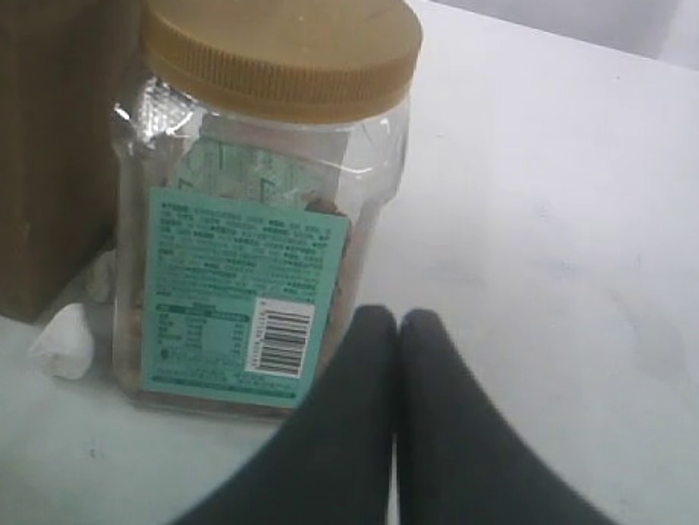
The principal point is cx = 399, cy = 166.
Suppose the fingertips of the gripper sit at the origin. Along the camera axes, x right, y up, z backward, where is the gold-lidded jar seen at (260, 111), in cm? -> (-4.0, 4.7, -10.0)
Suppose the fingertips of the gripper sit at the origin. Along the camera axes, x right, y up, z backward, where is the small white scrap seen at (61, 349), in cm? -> (-13.0, -4.0, -17.1)
